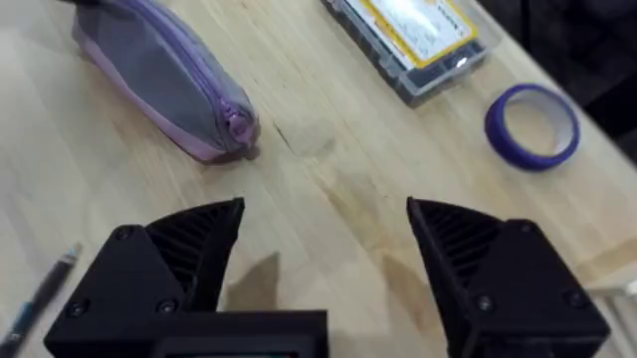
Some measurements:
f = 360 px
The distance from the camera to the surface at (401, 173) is 382 millimeters.
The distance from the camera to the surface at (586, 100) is 1534 millimeters.
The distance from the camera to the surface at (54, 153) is 352 millimeters.
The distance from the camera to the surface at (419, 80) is 381 millimeters.
